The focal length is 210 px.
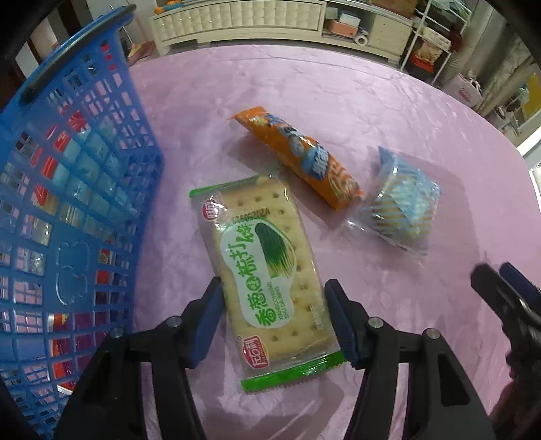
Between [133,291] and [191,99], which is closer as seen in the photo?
[133,291]

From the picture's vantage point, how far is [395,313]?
0.346 feet

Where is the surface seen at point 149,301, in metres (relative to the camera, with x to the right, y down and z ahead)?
(-0.077, 0.046, 0.106)

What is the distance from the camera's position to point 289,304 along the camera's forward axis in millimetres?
103

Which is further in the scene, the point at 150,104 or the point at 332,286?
the point at 150,104

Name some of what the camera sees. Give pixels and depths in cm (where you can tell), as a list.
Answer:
- flat green-edged clear-wrapped cracker packet [267,267]
- blue plastic lattice basket [68,203]
- pink quilted bed [338,101]: 15.9 cm

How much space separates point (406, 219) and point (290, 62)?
20.3 centimetres

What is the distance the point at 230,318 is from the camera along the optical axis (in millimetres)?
100

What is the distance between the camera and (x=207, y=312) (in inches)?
3.32

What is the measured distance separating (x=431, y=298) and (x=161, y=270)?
181mm

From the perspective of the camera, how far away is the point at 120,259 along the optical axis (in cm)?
10.0

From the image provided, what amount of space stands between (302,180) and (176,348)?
0.116 m

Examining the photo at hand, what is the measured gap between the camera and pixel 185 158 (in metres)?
0.137

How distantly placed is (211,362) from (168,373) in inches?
2.27

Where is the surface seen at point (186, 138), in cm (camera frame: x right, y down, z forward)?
(-6.9, -7.0, 14.3)

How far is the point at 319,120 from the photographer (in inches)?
5.88

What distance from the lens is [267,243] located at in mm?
113

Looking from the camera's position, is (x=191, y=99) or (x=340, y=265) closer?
(x=340, y=265)
